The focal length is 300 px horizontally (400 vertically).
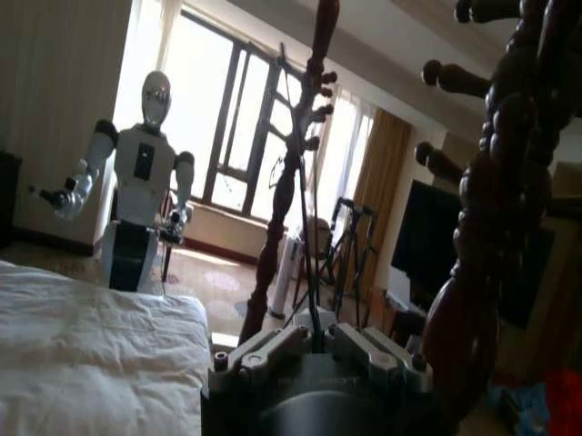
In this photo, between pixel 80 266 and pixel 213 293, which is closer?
pixel 80 266

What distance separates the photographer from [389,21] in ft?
8.997

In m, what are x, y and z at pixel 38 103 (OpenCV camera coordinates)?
(-2.356, -0.834, 2.698)

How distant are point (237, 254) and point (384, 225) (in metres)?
2.481

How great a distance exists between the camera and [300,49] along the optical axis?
3441 millimetres

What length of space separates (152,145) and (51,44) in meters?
2.060

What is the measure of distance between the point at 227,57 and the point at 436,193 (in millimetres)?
3234

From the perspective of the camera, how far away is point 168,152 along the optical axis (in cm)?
165.6

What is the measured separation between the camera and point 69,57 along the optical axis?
2.748 m

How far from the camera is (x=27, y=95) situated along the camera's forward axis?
2.666 m

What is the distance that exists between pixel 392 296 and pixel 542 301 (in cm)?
223.6

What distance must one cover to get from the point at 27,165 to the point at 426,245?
442.4 cm

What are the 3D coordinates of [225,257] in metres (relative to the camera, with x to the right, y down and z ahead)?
(-1.048, 0.382, 4.464)

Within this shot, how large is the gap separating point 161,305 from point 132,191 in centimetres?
50.3

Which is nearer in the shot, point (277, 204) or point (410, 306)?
point (277, 204)

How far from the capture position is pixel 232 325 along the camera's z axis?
288.6 cm

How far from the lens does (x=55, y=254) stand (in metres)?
2.783

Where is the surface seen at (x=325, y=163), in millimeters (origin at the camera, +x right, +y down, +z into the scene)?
(496, -739, 4797)

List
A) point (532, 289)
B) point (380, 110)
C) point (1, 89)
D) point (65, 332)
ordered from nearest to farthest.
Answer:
point (65, 332) < point (1, 89) < point (532, 289) < point (380, 110)

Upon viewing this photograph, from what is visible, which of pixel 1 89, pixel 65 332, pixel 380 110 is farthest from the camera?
pixel 380 110

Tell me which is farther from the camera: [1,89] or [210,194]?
[210,194]

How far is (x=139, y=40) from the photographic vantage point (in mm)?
3241

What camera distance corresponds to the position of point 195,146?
421.6 centimetres
